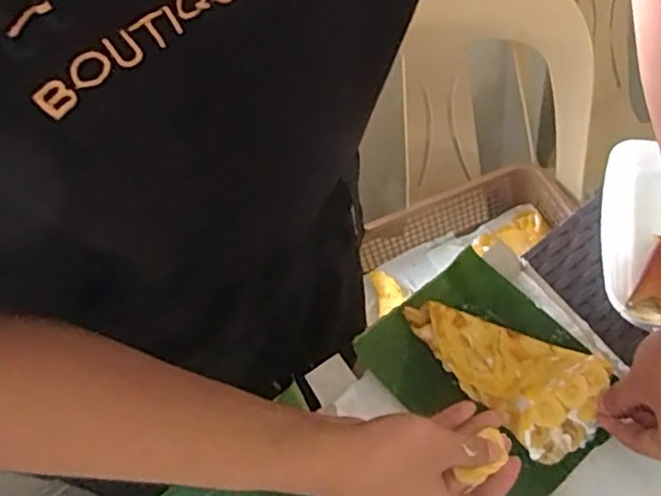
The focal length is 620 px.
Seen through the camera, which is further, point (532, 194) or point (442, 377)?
point (532, 194)

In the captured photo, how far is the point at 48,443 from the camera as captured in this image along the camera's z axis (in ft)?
0.989

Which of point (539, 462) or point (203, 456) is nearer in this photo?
point (203, 456)

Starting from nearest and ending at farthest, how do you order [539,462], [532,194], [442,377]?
[539,462] → [442,377] → [532,194]

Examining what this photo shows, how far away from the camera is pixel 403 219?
3.128ft

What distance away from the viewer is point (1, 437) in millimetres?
298

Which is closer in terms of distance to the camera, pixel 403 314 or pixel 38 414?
pixel 38 414

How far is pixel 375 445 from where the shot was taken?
33.5 cm

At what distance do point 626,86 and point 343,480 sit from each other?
893 millimetres

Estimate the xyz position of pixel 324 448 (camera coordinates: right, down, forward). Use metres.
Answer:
(-0.001, 0.101, 0.324)

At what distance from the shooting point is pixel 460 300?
0.520 metres

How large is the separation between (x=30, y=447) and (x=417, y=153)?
2.268ft

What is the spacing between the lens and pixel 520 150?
119.4 centimetres

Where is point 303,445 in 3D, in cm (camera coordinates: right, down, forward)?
(-1.1, 9.9, 32.3)

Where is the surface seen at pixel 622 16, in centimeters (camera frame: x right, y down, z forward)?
(43.9, -34.9, 86.8)

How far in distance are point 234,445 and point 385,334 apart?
209 mm

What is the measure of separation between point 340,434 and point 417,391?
0.171 meters

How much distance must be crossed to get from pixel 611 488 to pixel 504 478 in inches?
3.93

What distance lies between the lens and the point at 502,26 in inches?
29.10

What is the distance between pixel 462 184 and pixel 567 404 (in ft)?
1.792

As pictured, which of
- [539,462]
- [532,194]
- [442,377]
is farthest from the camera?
[532,194]

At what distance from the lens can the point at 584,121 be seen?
0.762 m

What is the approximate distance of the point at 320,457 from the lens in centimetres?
32.2
